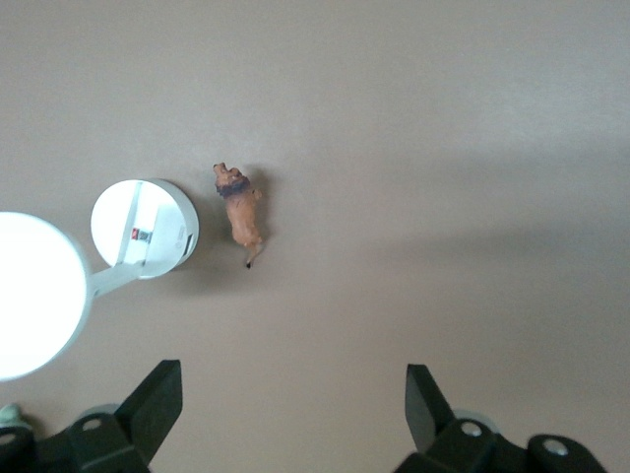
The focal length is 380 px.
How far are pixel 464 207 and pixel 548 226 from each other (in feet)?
0.328

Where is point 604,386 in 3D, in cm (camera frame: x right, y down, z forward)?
(35.8, 18.2, 47.3)

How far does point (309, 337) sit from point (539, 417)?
0.315m

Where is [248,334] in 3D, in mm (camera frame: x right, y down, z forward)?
(-91, 122, 497)

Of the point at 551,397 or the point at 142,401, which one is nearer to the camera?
the point at 142,401

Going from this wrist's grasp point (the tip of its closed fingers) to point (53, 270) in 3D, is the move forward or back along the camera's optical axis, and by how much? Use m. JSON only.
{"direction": "forward", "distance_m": 0.104}

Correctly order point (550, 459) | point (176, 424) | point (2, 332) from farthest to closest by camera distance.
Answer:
point (176, 424)
point (2, 332)
point (550, 459)

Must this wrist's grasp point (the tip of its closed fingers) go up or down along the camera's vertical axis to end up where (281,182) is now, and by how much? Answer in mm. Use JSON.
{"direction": "up", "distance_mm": 131}

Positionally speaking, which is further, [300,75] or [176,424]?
[176,424]

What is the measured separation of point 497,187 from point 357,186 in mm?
159

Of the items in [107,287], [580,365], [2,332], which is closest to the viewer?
[2,332]

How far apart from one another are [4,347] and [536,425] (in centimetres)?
57.5

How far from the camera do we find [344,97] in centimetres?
42.8

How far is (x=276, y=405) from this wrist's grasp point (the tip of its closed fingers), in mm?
389

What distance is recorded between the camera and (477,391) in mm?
487

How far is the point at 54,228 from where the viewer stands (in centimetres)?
27.3

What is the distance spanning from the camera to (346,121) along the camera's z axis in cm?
43.3

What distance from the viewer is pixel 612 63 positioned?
1.309 ft

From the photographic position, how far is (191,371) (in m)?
0.516

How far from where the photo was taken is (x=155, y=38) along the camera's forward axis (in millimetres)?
431

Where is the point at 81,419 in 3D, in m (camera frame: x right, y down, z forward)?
(-0.066, 0.050, 0.105)

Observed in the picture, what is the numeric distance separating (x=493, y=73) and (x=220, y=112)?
308 millimetres

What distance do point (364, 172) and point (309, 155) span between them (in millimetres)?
67

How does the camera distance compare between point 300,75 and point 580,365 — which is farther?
point 580,365

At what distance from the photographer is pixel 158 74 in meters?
0.439

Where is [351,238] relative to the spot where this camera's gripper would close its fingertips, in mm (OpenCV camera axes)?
(51, -64, 296)

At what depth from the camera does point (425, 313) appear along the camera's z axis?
0.471 metres
